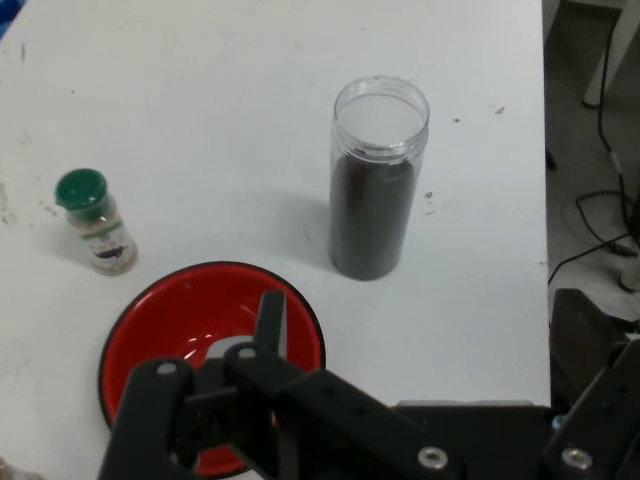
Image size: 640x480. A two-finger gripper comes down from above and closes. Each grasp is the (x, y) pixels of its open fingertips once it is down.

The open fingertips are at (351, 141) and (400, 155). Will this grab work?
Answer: No

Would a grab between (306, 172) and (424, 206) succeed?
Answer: No

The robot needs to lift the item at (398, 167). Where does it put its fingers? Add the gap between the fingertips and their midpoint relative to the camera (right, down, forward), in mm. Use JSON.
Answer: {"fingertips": [[317, 138], [440, 149]], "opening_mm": 83, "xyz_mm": [39, -64, 408]}

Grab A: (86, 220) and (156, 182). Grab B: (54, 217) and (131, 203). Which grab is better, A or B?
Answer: B

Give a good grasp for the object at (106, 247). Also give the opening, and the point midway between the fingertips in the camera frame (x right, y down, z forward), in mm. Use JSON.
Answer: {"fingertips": [[56, 230], [129, 193]], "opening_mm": 60, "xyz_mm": [-176, -21, 471]}

